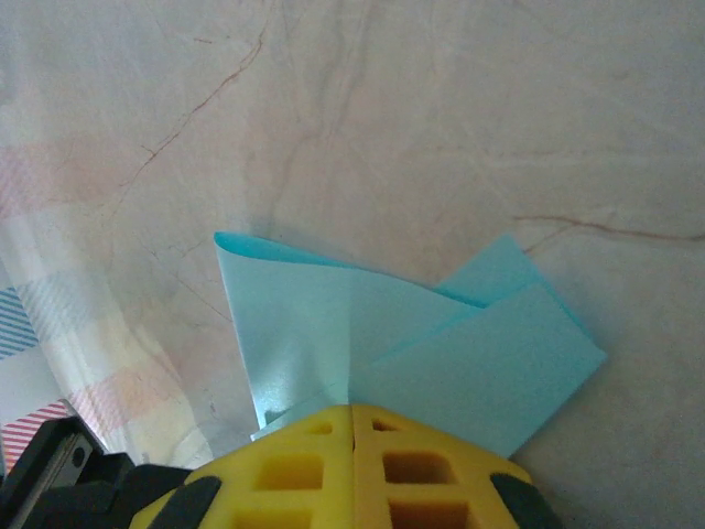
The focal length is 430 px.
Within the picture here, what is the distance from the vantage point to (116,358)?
0.821 ft

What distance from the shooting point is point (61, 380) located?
1.662 feet

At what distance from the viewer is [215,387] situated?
150 mm

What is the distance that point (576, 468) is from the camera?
60 mm

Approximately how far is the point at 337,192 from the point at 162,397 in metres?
0.17

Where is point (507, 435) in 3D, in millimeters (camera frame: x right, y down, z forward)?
(24, 26, 66)

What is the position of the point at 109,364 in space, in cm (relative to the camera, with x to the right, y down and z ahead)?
(-14.9, 6.1, 26.9)

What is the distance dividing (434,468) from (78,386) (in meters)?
0.44

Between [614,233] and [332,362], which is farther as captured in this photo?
[332,362]

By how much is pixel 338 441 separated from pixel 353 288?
0.087 ft

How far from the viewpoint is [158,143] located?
0.12 m

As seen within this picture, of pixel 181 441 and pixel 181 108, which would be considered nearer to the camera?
pixel 181 108

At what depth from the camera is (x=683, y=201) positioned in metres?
0.04

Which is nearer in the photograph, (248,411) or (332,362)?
(332,362)

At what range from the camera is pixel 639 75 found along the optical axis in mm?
41

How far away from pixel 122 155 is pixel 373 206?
104mm

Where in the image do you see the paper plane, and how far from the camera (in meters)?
(441,353), 0.069 meters

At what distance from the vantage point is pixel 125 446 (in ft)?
1.12
